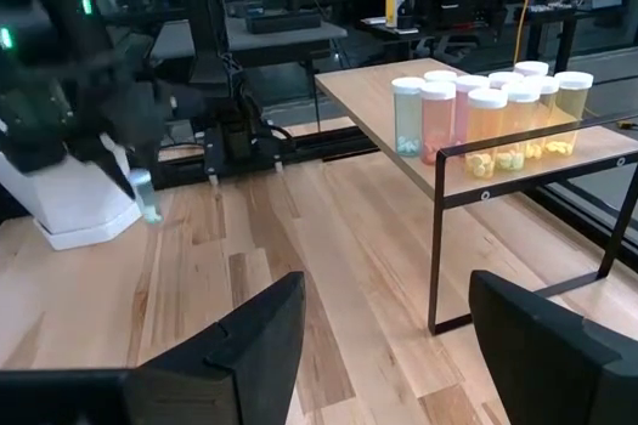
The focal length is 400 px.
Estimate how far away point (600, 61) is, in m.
4.179
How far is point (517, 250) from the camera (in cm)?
44.8
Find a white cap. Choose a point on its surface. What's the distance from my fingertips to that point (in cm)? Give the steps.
Where the fingertips would meet: pixel (394, 285), depth ≈ 10.9 cm
White cap: pixel (576, 80), depth ≈ 28.9 cm
Ahead = object depth - fingertip depth = 28.9 - 10.9 = 18.0 cm
Right of the fingertips ≈ 15.2 cm
Down from the fingertips ≈ -12.0 cm
Total distance = √(ahead² + right² + down²) = √(18.0² + 15.2² + (-12.0)²) = 26.4 cm
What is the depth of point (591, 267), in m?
0.417
